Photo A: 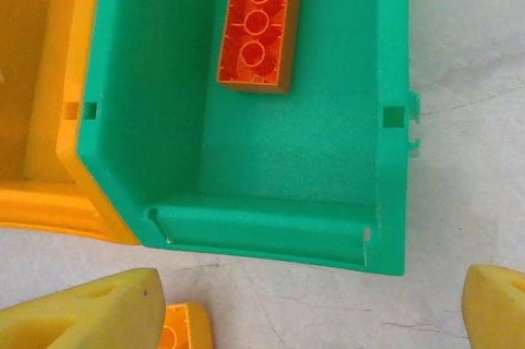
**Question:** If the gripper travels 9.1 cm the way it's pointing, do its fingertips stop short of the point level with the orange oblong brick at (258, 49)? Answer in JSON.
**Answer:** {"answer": true}

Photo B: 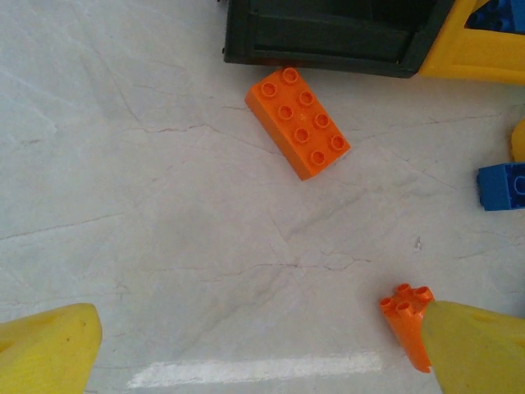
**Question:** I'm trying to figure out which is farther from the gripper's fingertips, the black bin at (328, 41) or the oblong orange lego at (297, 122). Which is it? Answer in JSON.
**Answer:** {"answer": "black bin"}

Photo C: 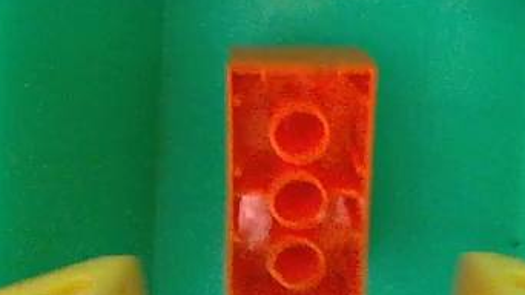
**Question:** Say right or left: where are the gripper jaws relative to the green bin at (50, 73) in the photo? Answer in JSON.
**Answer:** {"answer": "right"}

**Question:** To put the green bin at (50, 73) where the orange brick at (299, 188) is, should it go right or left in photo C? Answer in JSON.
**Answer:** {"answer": "right"}

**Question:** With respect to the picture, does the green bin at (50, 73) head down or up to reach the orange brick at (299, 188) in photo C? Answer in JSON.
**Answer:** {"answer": "down"}

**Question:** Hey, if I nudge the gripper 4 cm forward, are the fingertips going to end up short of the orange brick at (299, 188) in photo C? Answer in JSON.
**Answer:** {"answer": false}

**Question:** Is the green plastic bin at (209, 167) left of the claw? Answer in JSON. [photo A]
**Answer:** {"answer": true}

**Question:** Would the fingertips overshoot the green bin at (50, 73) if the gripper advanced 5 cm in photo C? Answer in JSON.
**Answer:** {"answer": true}

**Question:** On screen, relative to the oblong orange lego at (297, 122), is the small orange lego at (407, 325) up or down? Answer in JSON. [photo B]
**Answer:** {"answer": "down"}

